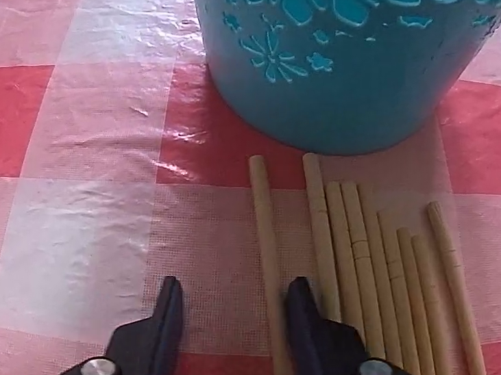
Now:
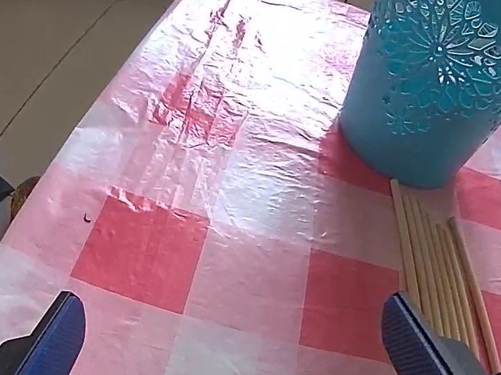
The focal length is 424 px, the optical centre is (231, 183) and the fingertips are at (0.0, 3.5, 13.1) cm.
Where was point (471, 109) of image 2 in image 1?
[423, 6]
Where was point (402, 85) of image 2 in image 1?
out of view
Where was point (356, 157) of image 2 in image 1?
[241, 125]
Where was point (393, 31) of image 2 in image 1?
out of view
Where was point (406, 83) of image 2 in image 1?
out of view
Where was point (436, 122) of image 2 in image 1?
[345, 48]
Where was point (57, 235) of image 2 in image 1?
out of view
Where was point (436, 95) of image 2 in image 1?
out of view
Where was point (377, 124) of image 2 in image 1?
[242, 67]
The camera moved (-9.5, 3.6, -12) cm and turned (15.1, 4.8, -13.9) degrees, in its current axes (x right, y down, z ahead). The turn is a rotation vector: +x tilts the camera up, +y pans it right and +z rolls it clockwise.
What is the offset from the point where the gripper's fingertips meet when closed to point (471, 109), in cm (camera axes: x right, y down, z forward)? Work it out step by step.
In image 1: (423, 6)
Lens distortion: too large to triangulate
Depth ≈ 20.9 cm
Right of the camera ≈ 13.6 cm
Down from the camera ≈ -4.2 cm
Offset = (right, down, depth) − fingertips = (13.6, -4.2, 20.9) − (0.0, 3.5, 13.1) = (13.6, -7.7, 7.8) cm
Between the fingers? no
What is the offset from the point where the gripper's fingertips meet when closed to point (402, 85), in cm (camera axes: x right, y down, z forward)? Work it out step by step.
In image 1: out of view, so can't triangulate
Depth ≈ 22.9 cm
Right of the camera ≈ 10.0 cm
Down from the camera ≈ -5.8 cm
Offset = (right, down, depth) − fingertips = (10.0, -5.8, 22.9) − (0.0, 3.5, 13.1) = (10.0, -9.3, 9.8) cm
Between the fingers? no
